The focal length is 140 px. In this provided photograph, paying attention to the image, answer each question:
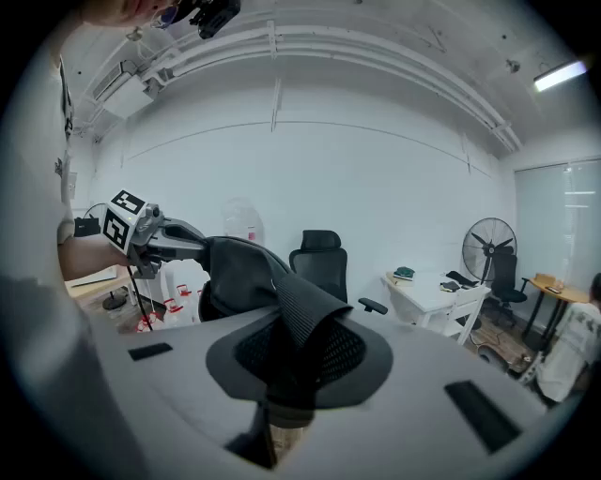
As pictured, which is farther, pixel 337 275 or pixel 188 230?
pixel 337 275

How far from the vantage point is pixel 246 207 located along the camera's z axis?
3.470ft

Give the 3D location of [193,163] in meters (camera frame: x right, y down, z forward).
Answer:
(-1.174, -0.800, 1.219)

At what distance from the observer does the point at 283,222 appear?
1268 mm

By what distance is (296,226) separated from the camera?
1268 millimetres

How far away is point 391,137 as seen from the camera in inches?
45.65

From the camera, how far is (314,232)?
117.3 cm

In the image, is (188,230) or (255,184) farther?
(255,184)

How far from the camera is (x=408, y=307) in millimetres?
1297

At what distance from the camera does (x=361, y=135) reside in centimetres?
117.2

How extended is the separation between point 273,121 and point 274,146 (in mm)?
298

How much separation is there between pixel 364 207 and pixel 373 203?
95mm

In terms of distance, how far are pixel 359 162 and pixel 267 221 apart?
1031mm

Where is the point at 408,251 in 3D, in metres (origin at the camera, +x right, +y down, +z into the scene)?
(1.092, 0.152, 1.261)

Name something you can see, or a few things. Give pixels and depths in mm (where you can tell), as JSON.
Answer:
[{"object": "chair", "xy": [323, 263], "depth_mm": 1165}, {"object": "wide mesh strap", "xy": [302, 309]}]

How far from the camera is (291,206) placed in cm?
125.4

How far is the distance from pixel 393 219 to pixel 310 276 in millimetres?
968
